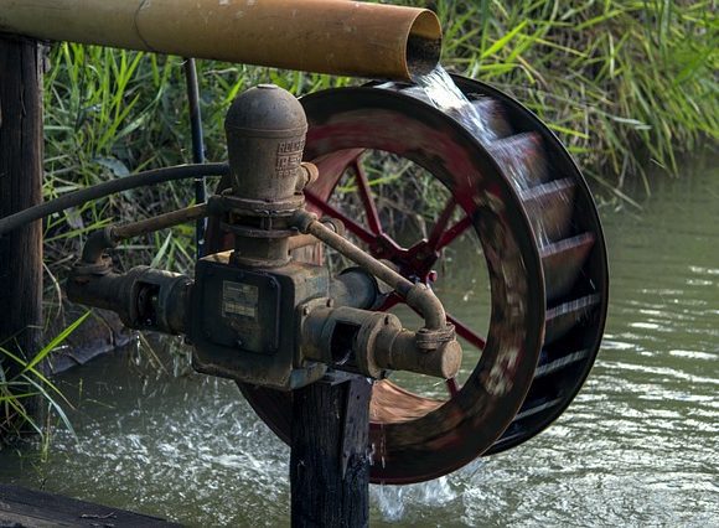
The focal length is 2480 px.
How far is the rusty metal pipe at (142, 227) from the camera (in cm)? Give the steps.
Edges: (80, 259), (206, 203)
Physical size: about 34.9 cm
Apparent size = sqrt((206 - 80)^2 + (259 - 203)^2) = 138 px
Depth = focal length * physical size / apparent size = 2480 * 34.9 / 138 = 627.2 cm
